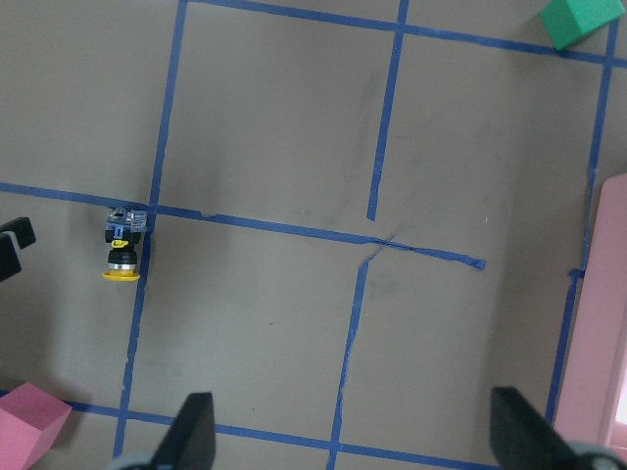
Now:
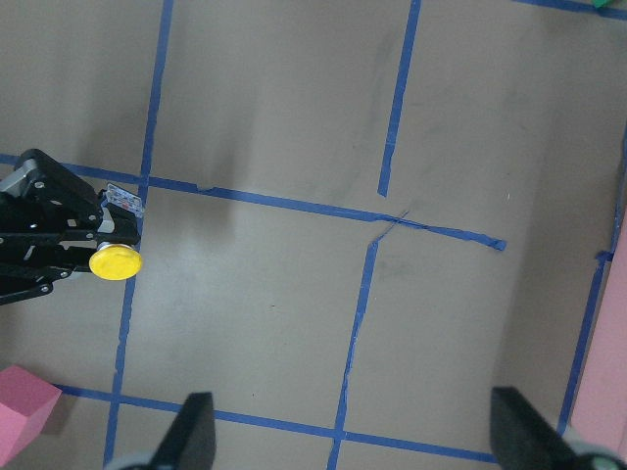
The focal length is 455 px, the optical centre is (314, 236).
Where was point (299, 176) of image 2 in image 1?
[294, 203]
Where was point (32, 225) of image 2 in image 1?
moved
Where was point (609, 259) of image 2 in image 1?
[581, 276]
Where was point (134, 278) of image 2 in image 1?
[142, 299]
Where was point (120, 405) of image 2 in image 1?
[128, 421]
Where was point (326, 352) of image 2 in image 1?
[322, 367]
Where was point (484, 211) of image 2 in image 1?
[464, 233]
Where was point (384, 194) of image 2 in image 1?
[372, 219]
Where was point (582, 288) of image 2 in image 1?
[558, 303]
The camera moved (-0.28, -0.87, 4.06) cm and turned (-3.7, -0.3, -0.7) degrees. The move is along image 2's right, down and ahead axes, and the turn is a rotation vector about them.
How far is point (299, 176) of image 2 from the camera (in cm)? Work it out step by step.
Same point in image 1: (294, 203)
Lens distortion: small
Without the rotation = (294, 203) rotated by (3.7, 0.3, 0.7) degrees = (297, 173)
Disparity in y = 173 - 176 = -3 px, too small to triangulate
Depth by eye ~ 46.4 cm
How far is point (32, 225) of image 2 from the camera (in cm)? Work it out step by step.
Same point in image 1: it moved, so can't triangulate
Depth by eye ~ 29.8 cm
